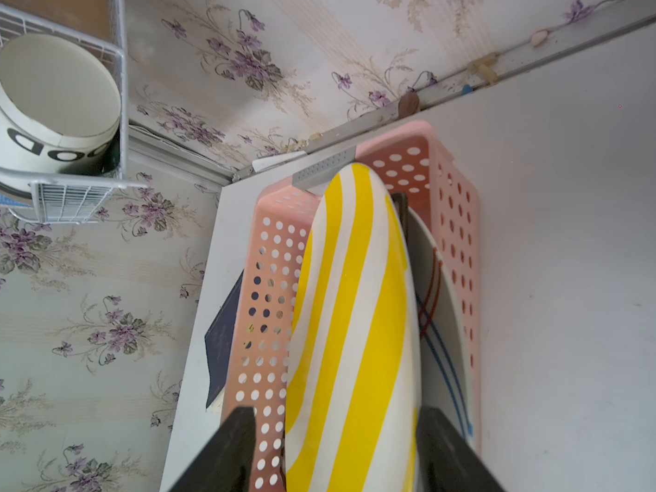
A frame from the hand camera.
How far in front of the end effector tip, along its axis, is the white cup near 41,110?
around 13 cm
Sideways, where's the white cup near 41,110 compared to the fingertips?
left: 17 cm
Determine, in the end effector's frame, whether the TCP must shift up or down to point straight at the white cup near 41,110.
up
